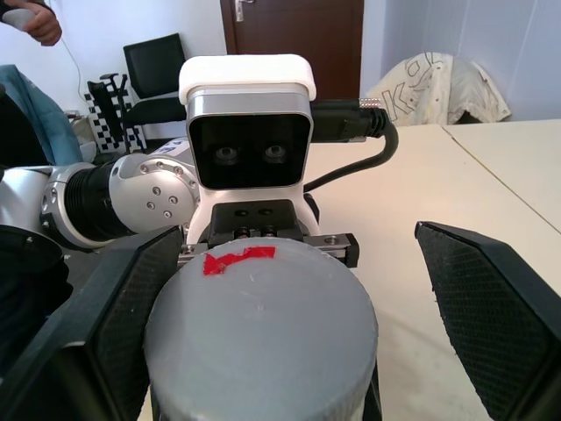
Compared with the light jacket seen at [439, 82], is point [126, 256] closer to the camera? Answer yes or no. Yes.
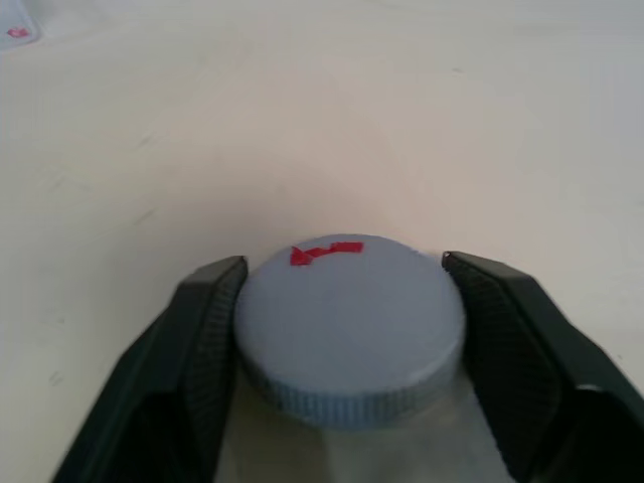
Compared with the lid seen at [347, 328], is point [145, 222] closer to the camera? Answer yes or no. No.
